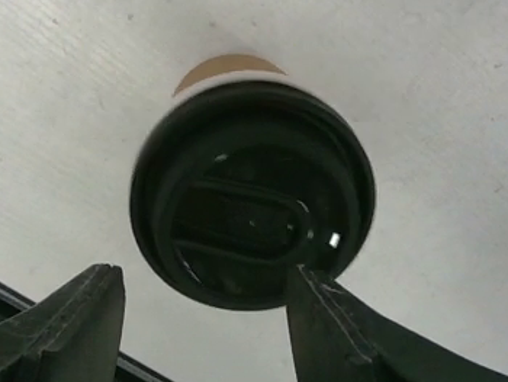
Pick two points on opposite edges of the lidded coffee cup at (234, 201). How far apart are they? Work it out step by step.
Physical span ~ 8.5 cm
Edge pixels: (140, 251), (356, 137)
Span in pixels = sqrt((356 - 140)**2 + (251 - 137)**2) = 244 px
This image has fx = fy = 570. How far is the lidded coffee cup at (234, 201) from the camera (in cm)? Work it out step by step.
Depth = focal length * physical span / span in pixels = 570 * 8.5 / 244 = 19.9 cm
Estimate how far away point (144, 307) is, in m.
0.349
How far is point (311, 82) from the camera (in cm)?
29.0
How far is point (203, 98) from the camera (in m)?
0.189
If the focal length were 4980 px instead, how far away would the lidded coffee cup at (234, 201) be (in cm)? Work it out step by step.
Depth = focal length * physical span / span in pixels = 4980 * 8.5 / 244 = 173.5 cm
